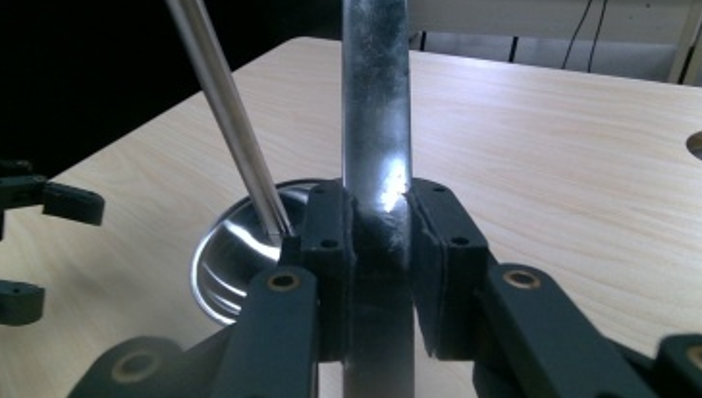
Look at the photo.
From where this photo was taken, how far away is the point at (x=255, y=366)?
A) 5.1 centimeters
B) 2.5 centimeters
A
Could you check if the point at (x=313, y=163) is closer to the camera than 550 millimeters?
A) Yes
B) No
A
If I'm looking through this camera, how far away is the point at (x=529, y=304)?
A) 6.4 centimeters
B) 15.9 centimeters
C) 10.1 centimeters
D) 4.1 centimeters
A
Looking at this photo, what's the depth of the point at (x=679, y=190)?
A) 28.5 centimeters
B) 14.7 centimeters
A
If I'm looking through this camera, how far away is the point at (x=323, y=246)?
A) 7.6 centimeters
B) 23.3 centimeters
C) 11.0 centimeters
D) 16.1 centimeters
A
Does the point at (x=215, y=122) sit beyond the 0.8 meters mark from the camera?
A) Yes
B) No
B
